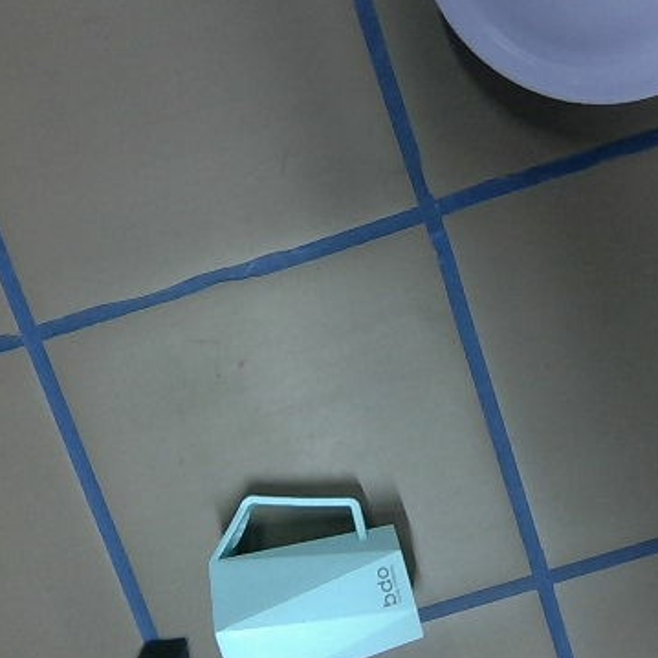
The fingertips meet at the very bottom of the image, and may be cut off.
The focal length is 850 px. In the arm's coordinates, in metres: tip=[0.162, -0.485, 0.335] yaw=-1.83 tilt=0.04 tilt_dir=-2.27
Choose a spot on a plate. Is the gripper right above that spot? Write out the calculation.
Plate: at (598, 4)
Spot straight below the gripper: (385, 369)
Offset right in the picture ~ 0.120 m
Offset up in the picture ~ 0.203 m
Picture right, in the arm's axes = (cos(yaw), sin(yaw)) = (cos(-1.83), sin(-1.83)) = (-0.256, -0.967)
Picture up, in the arm's axes = (-sin(yaw), cos(yaw)) = (0.967, -0.256)
Move = offset right * picture right + offset up * picture up = 0.120 * (-0.256, -0.967) + 0.203 * (0.967, -0.256) = (0.166, -0.168) m
Target = tip + move = (0.162, -0.485) + (0.166, -0.168) = (0.328, -0.653) m
Length of the move = sqrt(0.166**2 + (-0.168)**2) = 0.236 m
Lined up (within 0.02 m)? 0.236 >= 0.02, so no
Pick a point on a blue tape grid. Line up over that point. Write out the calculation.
Blue tape grid: at (431, 211)
Spot straight below the gripper: (385, 369)
Offset right in the picture ~ 0.029 m
Offset up in the picture ~ 0.091 m
Picture right, in the arm's axes = (cos(yaw), sin(yaw)) = (cos(-1.83), sin(-1.83)) = (-0.256, -0.967)
Picture up, in the arm's axes = (-sin(yaw), cos(yaw)) = (0.967, -0.256)
Move = offset right * picture right + offset up * picture up = 0.029 * (-0.256, -0.967) + 0.091 * (0.967, -0.256) = (0.081, -0.051) m
Target = tip + move = (0.162, -0.485) + (0.081, -0.051) = (0.243, -0.536) m
Length of the move = sqrt(0.081**2 + (-0.051)**2) = 0.096 m
Lined up before moving (within 0.02 m)? 0.096 >= 0.02, so no
